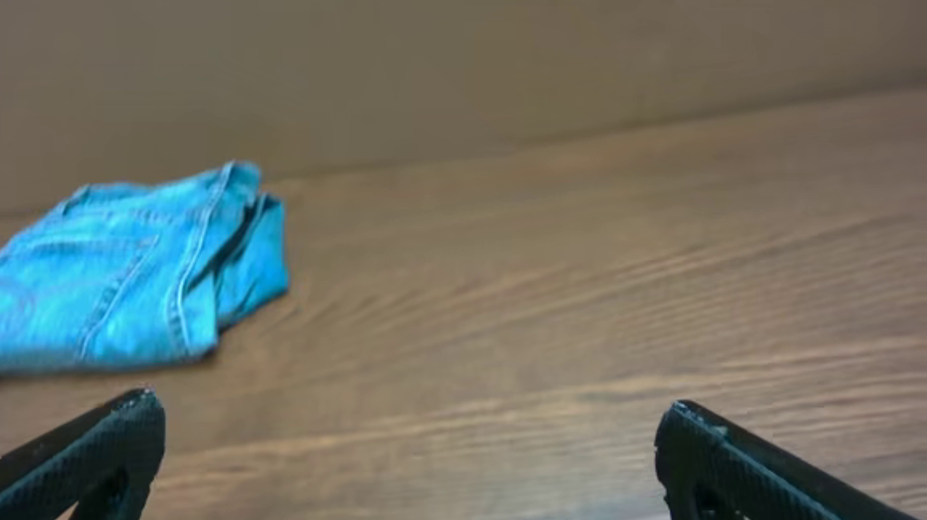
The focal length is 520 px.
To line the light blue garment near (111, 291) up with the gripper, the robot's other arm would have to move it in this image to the right.
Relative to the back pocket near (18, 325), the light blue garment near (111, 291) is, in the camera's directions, 0.053 meters right, 0.021 meters up and 0.022 meters forward.
